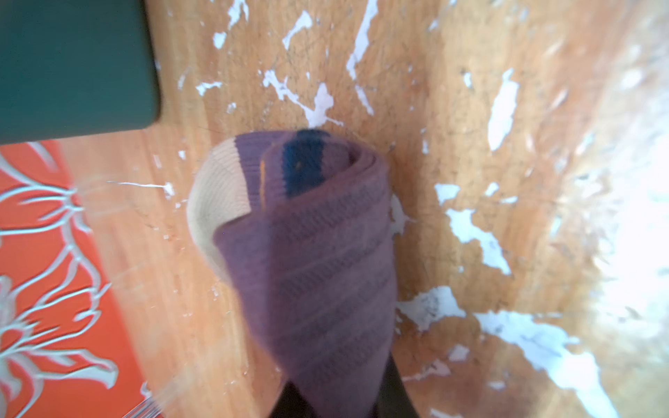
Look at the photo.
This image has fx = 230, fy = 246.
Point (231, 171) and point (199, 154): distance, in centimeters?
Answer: They're about 6.2 cm apart.
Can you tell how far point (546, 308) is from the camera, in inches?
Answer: Somewhere near 2.6 in.
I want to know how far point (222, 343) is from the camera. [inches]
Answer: About 8.2 in.
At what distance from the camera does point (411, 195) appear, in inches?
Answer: Estimated at 3.0 in.
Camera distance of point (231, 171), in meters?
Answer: Its depth is about 0.098 m.
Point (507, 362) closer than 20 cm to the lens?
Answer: yes
